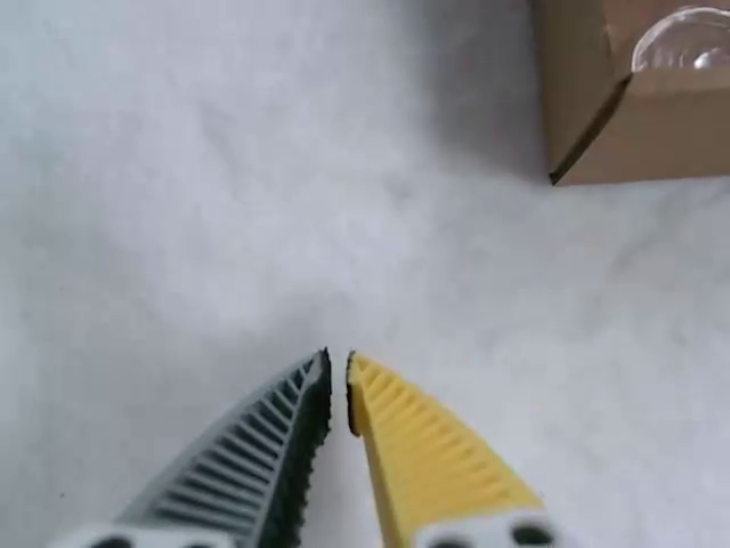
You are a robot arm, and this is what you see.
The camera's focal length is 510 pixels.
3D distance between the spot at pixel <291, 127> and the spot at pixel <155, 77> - 60 millimeters
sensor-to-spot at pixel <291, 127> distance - 196 millimeters
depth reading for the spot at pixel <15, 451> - 183 millimeters
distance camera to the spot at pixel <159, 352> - 184 millimeters
